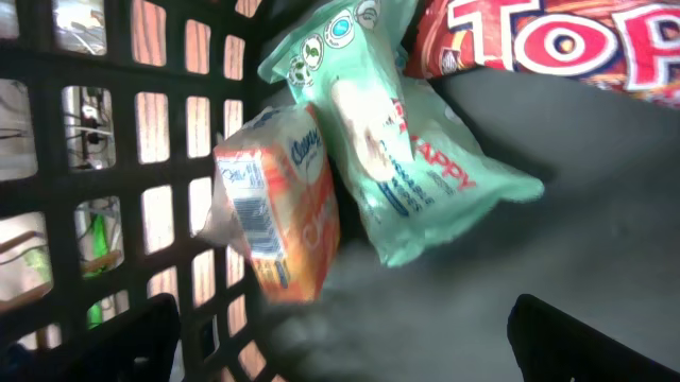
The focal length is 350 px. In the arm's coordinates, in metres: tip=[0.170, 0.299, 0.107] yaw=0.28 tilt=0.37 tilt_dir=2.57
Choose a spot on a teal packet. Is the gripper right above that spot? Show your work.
Teal packet: at (421, 207)
Where the gripper would land: (371, 251)
Error right in the image ≈ 0.020 m
Error up in the image ≈ 0.021 m
Image right, in the arm's axes = (cos(yaw), sin(yaw)) = (cos(0.28), sin(0.28)) = (0.961, 0.276)
Image up, in the arm's axes = (-sin(yaw), cos(yaw)) = (-0.276, 0.961)
Move = error right × image right + error up × image up = 0.020 × (0.961, 0.276) + 0.021 × (-0.276, 0.961) = (0.013, 0.026) m
Target = tip + move = (0.170, 0.299) + (0.013, 0.026) = (0.183, 0.325) m
Length of the move = √(0.013² + 0.026²) = 0.029 m
Lined up (within 0.02 m)? 0.029 ≥ 0.02, so no
